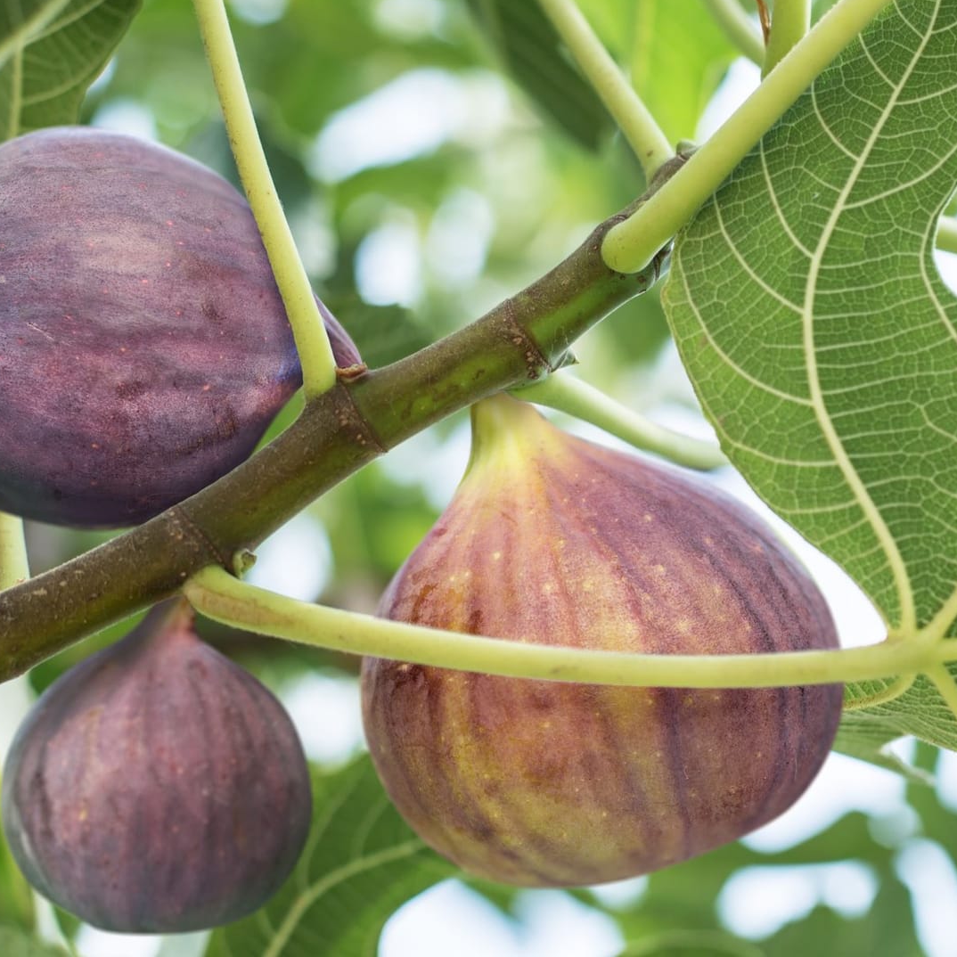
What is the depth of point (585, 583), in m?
0.429
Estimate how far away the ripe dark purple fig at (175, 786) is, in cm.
45.3
